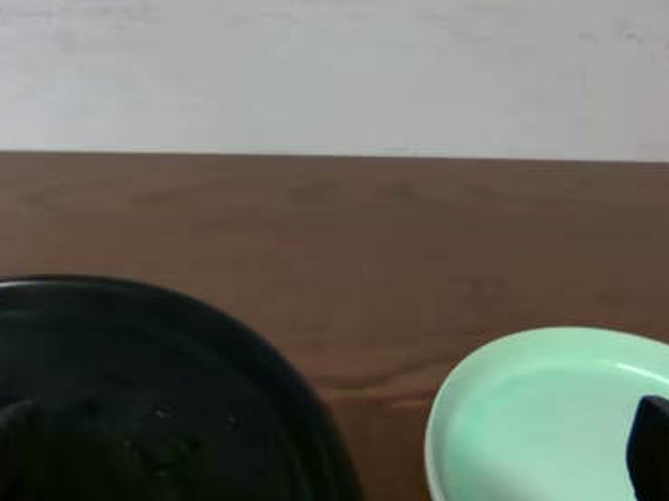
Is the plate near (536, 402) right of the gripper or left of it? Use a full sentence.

The plate near (536, 402) lies to the gripper's right.

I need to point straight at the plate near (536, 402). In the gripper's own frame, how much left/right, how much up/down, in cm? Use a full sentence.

The sideways and vertical offset from the gripper's axis to the plate near (536, 402) is 11.2 cm to the right and 14.3 cm down.

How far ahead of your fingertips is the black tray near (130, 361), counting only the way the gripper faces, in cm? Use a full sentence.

Along the gripper's pointing direction, the black tray near (130, 361) lies ahead of the fingertips by 20.4 cm.

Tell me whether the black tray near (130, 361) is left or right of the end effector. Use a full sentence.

Compared with the jaws, the black tray near (130, 361) is off to the left.

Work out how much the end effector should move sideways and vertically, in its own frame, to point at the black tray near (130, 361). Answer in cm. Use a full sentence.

The in-plane displacement from the gripper axis to the black tray near (130, 361) amounts to 11.6 cm to the left and 13.5 cm down.

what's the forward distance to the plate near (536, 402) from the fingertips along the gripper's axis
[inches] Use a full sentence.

Along where the gripper points, the separation between its tips and the plate near (536, 402) is 7.1 in.

